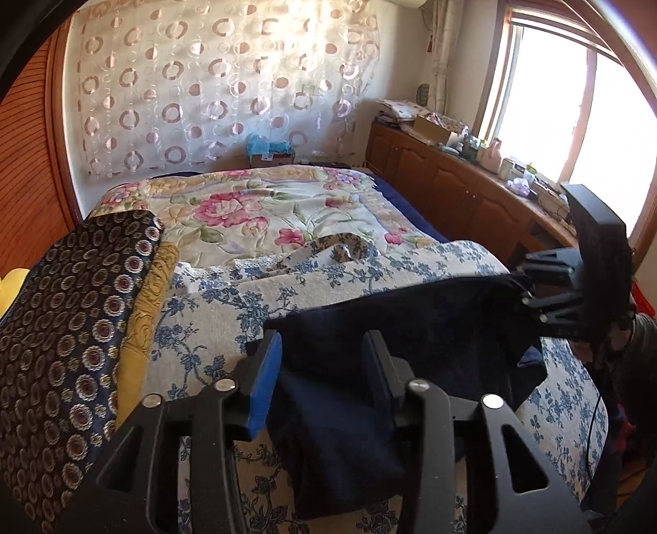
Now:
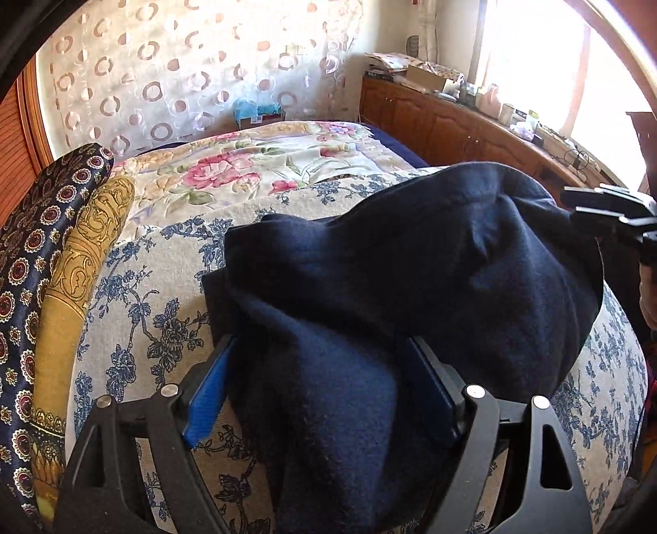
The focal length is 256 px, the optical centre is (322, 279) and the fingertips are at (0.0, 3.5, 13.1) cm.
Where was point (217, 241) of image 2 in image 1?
[251, 312]
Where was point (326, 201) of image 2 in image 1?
[333, 284]
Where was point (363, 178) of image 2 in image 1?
[363, 263]
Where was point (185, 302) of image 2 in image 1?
[230, 359]
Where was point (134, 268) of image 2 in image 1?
[181, 323]
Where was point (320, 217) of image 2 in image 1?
[329, 302]
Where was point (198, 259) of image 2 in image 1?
[237, 325]
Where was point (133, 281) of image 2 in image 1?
[182, 335]
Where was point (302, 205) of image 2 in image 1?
[315, 286]
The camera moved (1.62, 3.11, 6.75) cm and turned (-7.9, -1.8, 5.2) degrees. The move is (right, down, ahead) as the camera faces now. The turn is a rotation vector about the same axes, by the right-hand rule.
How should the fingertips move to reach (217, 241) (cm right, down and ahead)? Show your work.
Match in image 1: (251, 312)
Lens distortion: too large to triangulate
Estimated depth ~ 16.7 cm
Right of the camera ~ -7.4 cm
Down from the camera ~ -2.7 cm
Offset = (right, down, depth) - fingertips = (-7.4, -2.7, 16.7) - (0.0, 3.5, 13.1) = (-7.4, -6.2, 3.6) cm
Would the fingertips close on that exact spot? no
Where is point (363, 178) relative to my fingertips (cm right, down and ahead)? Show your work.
Match in image 1: (363, 263)
Lens distortion: too large to triangulate
Estimated depth ~ 22.1 cm
Right of the camera ~ 3.8 cm
Down from the camera ~ -9.3 cm
Offset = (right, down, depth) - fingertips = (3.8, -9.3, 22.1) - (0.0, 3.5, 13.1) = (3.8, -12.8, 9.0) cm
Would the fingertips close on that exact spot? no
